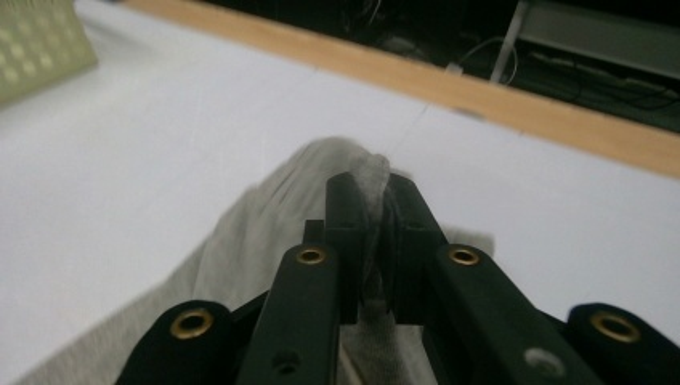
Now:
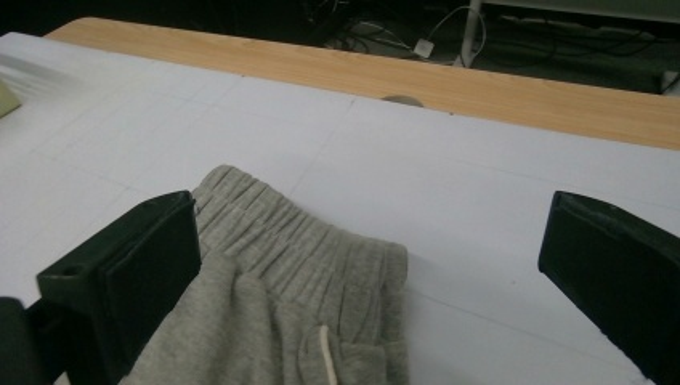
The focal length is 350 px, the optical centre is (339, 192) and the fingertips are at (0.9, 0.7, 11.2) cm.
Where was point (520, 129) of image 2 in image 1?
[587, 157]
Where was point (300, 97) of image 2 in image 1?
[374, 97]
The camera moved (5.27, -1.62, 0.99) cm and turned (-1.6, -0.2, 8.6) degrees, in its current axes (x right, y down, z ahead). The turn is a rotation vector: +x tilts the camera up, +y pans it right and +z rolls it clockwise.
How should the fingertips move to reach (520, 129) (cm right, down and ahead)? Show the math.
Match in image 1: (587, 157)
Lens distortion: small
Without the rotation = (587, 157) rotated by (1.6, 0.2, -8.6) degrees = (581, 110)
Parallax in x = 581 - 520 = 61 px
Pixels from centre = 581 - 339 = 242 px
Depth = (focal length * move right - pixels from centre * move ahead) / parallax = (350 * 5.27 - 242 * 0.99) / 61 = (1844.5 - 239.58) / 61 = 1604.92 / 61 = 26.3 cm
Right of the camera ≈ 13.8 cm
Down from the camera ≈ -4.8 cm
Offset = (right, down, depth) - fingertips = (13.8, -4.8, 26.3) - (0.9, 0.7, 11.2) = (12.9, -5.5, 15.1) cm
Between the fingers? no
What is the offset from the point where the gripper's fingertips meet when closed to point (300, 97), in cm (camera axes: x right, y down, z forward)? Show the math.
Match in image 1: (374, 97)
Lens distortion: small
Without the rotation = (374, 97) rotated by (1.6, 0.2, -8.6) degrees = (360, 82)
Parallax in x = 360 - 300 = 60 px
Pixels from centre = 360 - 339 = 21 px
Depth = (focal length * move right - pixels from centre * move ahead) / parallax = (350 * 5.27 - 21 * 0.99) / 60 = (1844.5 - 20.79) / 60 = 1823.71 / 60 = 30.4 cm
Right of the camera = (x - centre x) * depth / focal length = (300 - 339) * 30.4 / 350 = -3.4 cm
Down from the camera = (y - centre y) * depth / focal length = (97 - 192) * 30.4 / 350 = -8.3 cm
Offset = (right, down, depth) - fingertips = (-3.4, -8.3, 30.4) - (0.9, 0.7, 11.2) = (-4.3, -9.0, 19.2) cm
Between the fingers? no
